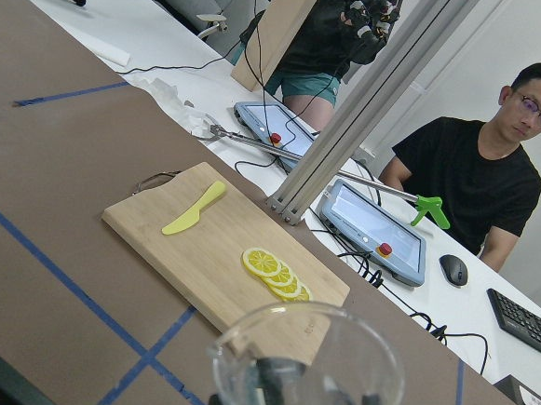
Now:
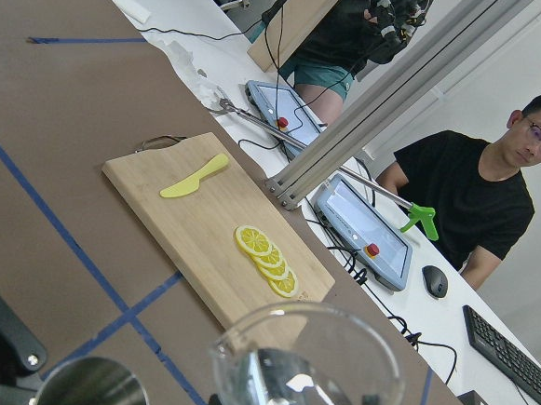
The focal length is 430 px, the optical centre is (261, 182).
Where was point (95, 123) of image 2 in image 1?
[89, 173]
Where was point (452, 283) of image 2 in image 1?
[471, 269]
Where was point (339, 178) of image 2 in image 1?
[340, 183]
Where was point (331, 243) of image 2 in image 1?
[343, 249]
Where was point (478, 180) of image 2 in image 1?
[480, 161]
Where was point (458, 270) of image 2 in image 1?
[476, 254]
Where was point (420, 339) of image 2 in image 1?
[447, 332]
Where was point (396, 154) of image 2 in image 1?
[394, 148]
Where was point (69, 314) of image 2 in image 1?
[88, 366]
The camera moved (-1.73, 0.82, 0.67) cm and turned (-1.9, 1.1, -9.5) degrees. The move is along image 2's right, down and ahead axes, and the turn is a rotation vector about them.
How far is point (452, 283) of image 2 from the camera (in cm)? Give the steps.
In image 1: (471, 269)
Lens distortion: small
Without the rotation = (471, 269) rotated by (1.9, -1.1, 9.5) degrees = (444, 286)
Disparity in x = 444 - 452 = -8 px, too small to triangulate
Depth ≈ 130.2 cm
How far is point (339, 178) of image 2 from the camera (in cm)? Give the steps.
In image 1: (340, 183)
Lens distortion: small
Without the rotation = (340, 183) rotated by (1.9, -1.1, 9.5) degrees = (331, 181)
Disparity in x = 331 - 339 = -8 px, too small to triangulate
Depth ≈ 118.2 cm
